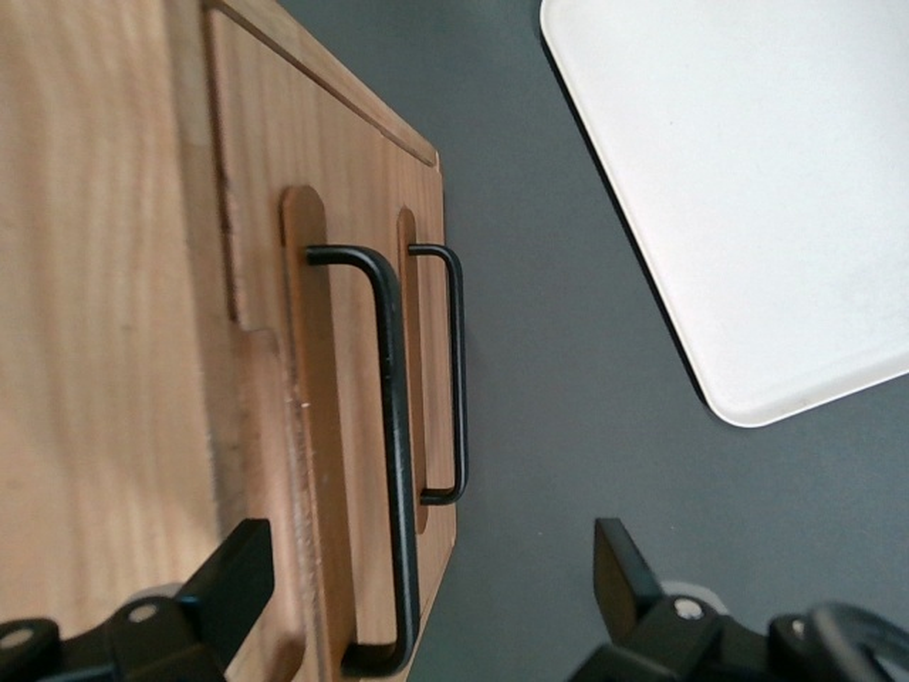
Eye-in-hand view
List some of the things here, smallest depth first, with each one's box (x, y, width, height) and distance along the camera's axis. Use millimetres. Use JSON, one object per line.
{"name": "wooden cabinet", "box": [0, 0, 454, 682], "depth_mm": 144}
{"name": "white tray", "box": [541, 0, 368, 426], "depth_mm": 410}

